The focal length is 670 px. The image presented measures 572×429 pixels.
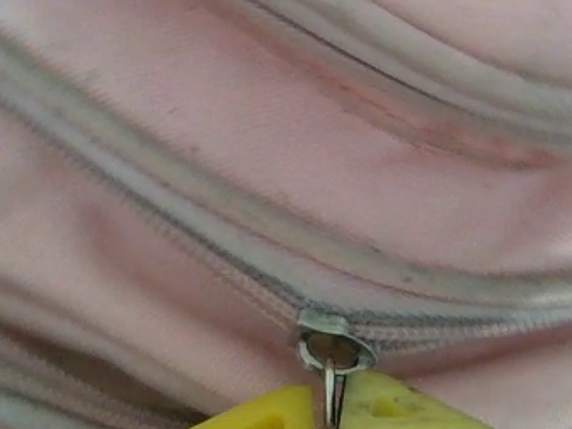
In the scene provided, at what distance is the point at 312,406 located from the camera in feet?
0.276

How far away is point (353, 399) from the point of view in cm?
8.4

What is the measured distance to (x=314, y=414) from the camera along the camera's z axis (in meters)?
0.082

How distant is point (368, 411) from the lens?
82mm

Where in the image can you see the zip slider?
(334,346)
